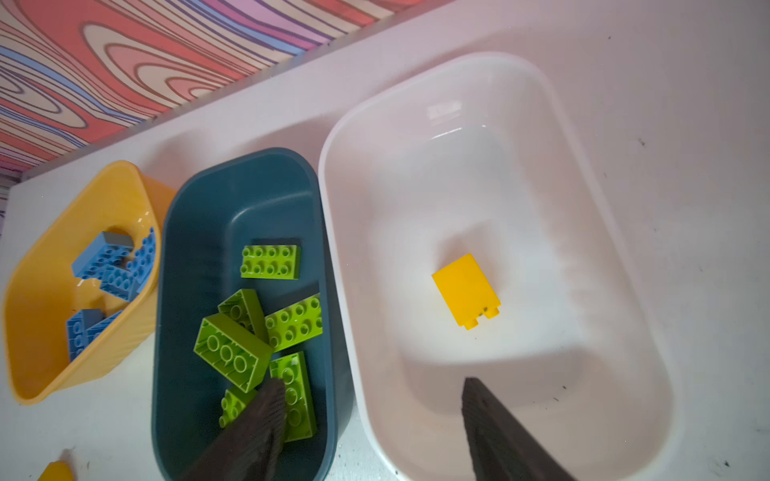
1. If the image were wrongly displayed as its mirror image, which way would one look from the yellow lego located at [471, 299] to find the large green lego located at [287, 368], right or left?
right
2. Suppose the picture is rotated 360 degrees. Which side of the gripper would the large green lego located at [287, 368] then be on, right or left?
left
3. To keep the part of the teal container located at [252, 201] in view, which half of the photo should you cover, the right or left?
right
